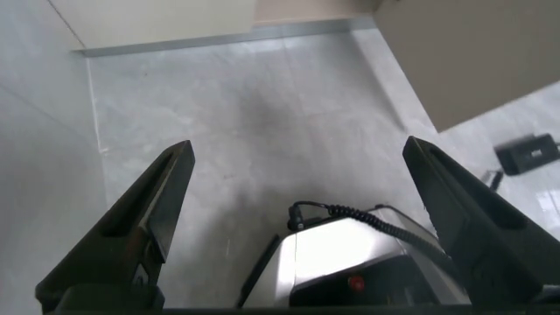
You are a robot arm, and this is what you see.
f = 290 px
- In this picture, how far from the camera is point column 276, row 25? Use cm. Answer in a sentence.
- The depth is 74.1cm.
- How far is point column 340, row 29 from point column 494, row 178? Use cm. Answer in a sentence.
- It comes to 67.2cm.
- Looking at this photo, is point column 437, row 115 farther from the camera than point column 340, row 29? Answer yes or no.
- no
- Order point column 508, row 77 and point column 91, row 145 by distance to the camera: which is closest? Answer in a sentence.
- Point column 508, row 77 is closer.
